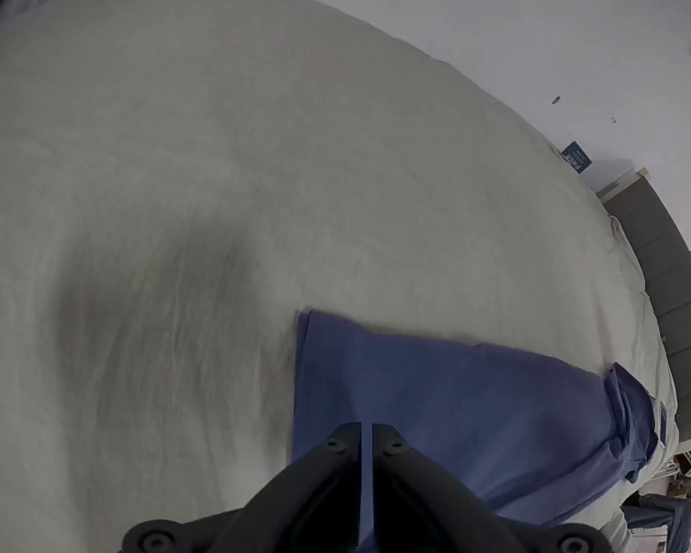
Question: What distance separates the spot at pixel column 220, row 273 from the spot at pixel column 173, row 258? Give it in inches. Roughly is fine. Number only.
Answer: 1

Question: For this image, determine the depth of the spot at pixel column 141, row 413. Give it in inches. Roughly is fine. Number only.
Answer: 4

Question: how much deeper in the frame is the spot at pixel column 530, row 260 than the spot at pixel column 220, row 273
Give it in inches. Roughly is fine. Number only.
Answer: 7

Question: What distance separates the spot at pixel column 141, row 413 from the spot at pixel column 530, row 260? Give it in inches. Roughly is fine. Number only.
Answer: 16

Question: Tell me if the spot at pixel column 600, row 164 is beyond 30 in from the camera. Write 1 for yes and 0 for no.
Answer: 1

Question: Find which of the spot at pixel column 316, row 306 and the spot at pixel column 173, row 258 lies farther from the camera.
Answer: spot at pixel column 316, row 306

